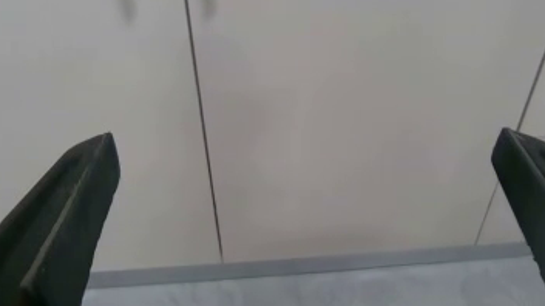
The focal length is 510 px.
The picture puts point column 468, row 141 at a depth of 68.2 cm.
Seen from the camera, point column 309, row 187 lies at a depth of 72.0 cm.
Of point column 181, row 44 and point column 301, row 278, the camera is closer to point column 181, row 44.
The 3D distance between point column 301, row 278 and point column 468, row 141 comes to 40.7 cm.
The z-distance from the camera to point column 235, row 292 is 90.5 cm.
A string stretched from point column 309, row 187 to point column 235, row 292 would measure 30.3 cm.
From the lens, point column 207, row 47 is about 55.6 cm away.
